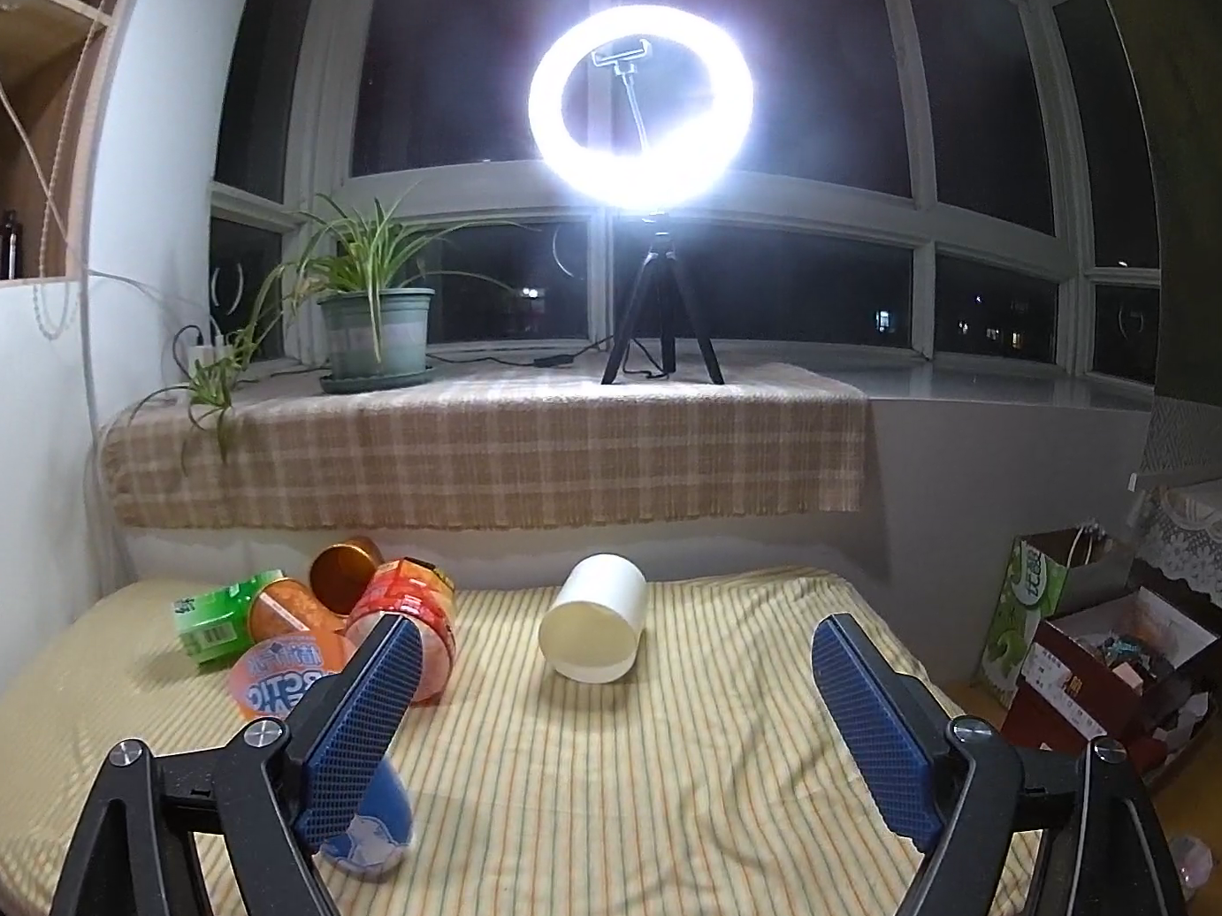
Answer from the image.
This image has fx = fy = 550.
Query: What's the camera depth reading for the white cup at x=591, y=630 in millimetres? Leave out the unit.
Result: 374
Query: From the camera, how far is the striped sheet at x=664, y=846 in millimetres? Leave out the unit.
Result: 238
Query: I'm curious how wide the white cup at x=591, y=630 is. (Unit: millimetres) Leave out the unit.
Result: 66
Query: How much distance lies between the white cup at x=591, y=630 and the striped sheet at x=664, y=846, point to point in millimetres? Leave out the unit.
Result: 166
